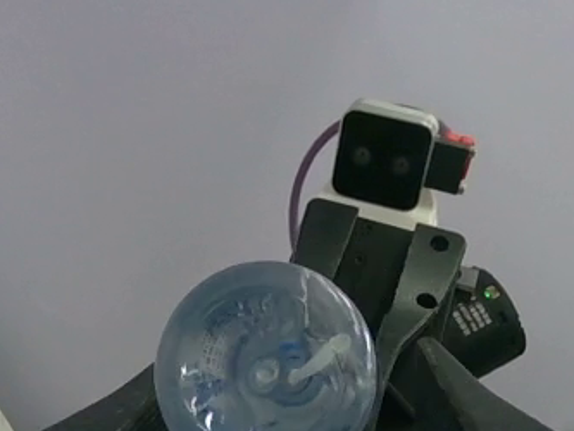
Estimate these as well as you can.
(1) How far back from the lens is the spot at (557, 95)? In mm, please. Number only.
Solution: 814
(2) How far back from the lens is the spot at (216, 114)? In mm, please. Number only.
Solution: 813
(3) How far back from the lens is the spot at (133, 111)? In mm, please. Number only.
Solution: 811
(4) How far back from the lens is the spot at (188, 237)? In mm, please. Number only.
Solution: 808
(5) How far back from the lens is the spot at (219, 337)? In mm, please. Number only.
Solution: 112
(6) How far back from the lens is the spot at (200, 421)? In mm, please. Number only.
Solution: 107
